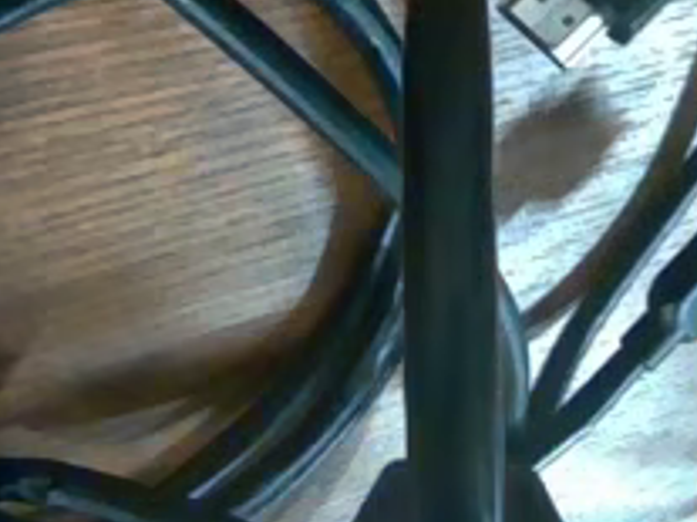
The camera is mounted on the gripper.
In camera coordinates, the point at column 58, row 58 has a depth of 0.145 m.
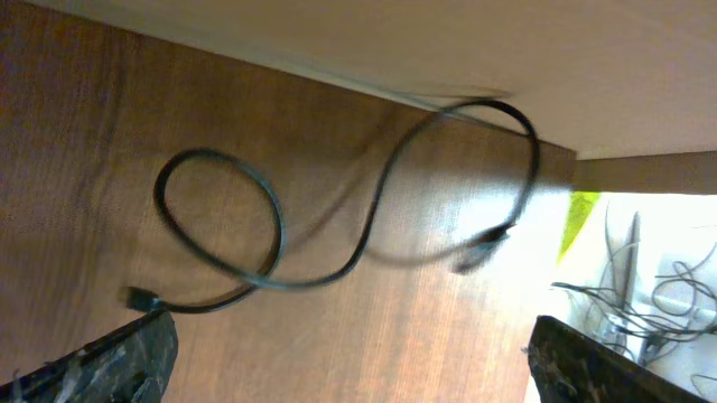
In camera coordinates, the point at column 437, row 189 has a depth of 0.326 m.
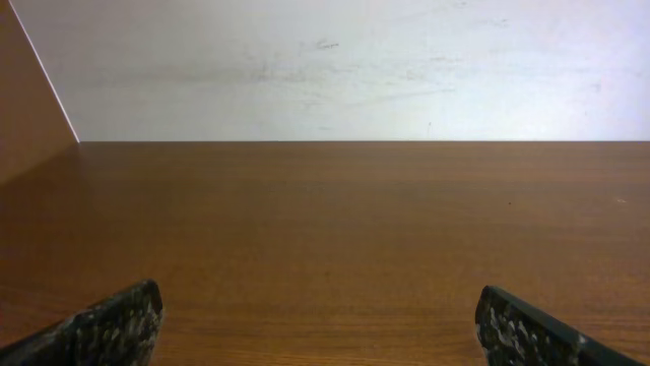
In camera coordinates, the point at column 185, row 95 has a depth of 0.614 m.
